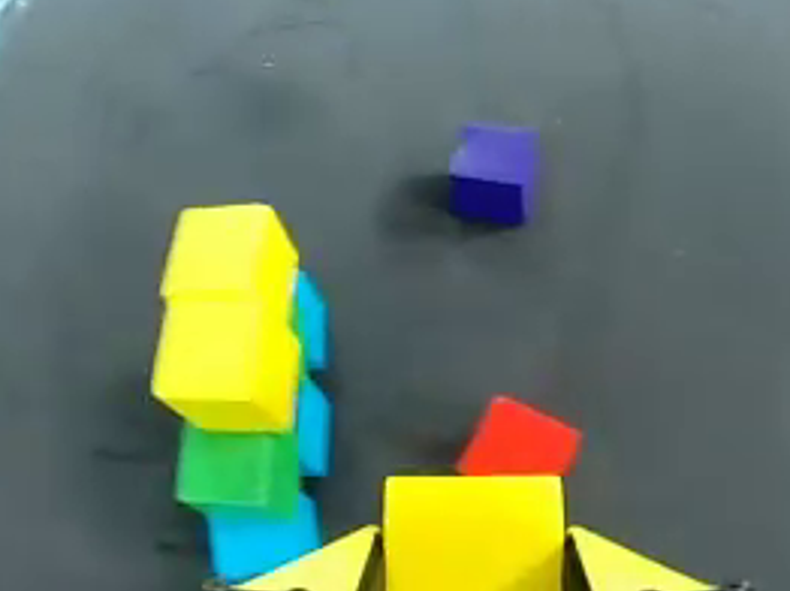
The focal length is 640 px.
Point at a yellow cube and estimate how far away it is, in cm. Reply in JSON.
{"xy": [474, 541], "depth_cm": 10.3}
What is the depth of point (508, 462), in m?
0.20
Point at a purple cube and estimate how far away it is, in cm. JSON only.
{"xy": [492, 164], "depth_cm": 25.9}
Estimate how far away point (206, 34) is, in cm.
37.1
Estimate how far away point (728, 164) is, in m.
0.29
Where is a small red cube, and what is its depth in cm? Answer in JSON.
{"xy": [520, 441], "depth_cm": 20.4}
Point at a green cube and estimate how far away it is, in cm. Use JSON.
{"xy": [224, 471], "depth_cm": 17.3}
